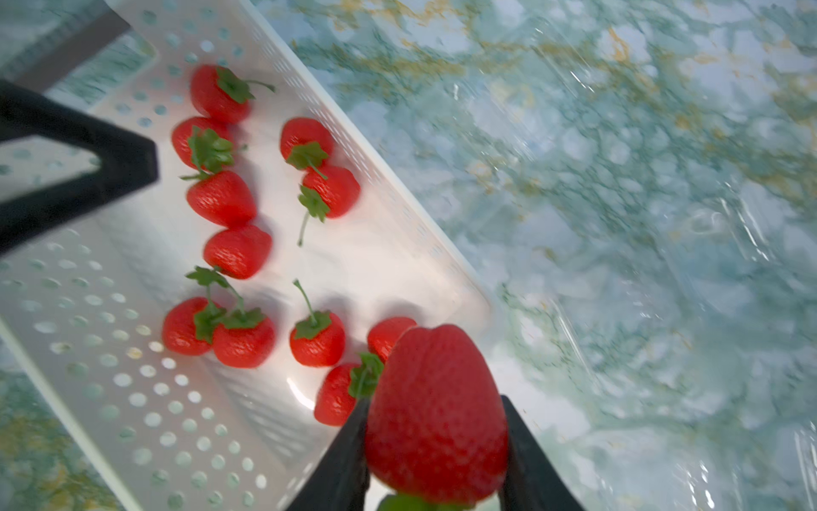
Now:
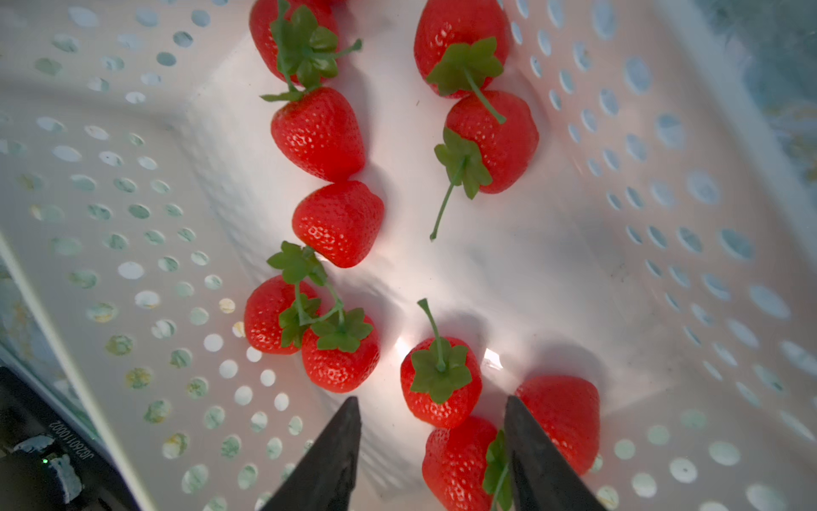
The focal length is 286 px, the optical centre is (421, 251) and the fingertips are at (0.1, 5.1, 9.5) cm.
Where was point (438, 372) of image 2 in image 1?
[312, 327]
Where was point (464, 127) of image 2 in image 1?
[309, 183]
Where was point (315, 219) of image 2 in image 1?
[221, 245]
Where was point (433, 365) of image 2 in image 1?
[309, 324]
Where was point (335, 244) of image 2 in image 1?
[236, 260]
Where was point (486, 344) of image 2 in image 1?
[349, 315]
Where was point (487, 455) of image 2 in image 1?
[351, 375]
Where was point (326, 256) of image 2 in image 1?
[229, 272]
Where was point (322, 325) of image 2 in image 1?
[229, 319]
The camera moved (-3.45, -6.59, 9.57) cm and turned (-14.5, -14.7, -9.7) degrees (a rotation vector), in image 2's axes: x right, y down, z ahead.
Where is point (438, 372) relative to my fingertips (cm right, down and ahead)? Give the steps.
Match in image 1: (312, 327)
Lens distortion: small
Without the rotation = (312, 327) rotated by (14.5, 14.7, 9.7) degrees = (388, 239)
Shift in y = 239 - 372 = -133 px
Pixels from centre = 239 - 251 = -12 px
Depth = (focal length · move down - pixels from centre · move ahead) / shift = (286 · (-6.59) - (-12) · 9.57) / (-133) = (-1884.74 - (-114.84)) / (-133) = -1769.9 / (-133) = 13.3 cm
Right of the camera ≈ 0.8 cm
Down from the camera ≈ 5.3 cm
From the fingertips = (right, down, depth) - fingertips = (0.8, 5.3, 13.3) - (0.1, 5.1, 9.5) = (0.7, 0.2, 3.8) cm
Would closing now pinch that exact spot? no
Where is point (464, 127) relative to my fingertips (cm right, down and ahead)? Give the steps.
Match in image 1: (309, 183)
Lens distortion: small
Without the rotation = (309, 183) rotated by (14.5, 14.7, 9.7) degrees = (400, 94)
Shift in x = 400 - 464 = -64 px
Pixels from centre = 400 - 421 = -21 px
Depth = (focal length · move right - pixels from centre · move ahead) / shift = (286 · (-3.45) - (-21) · 9.57) / (-64) = (-986.7 - (-200.97)) / (-64) = -785.73 / (-64) = 12.3 cm
Right of the camera ≈ 1.8 cm
Down from the camera ≈ -5.0 cm
From the fingertips = (right, down, depth) - fingertips = (1.8, -5.0, 12.3) - (0.1, 5.1, 9.5) = (1.7, -10.1, 2.8) cm
Would closing now pinch that exact spot? no
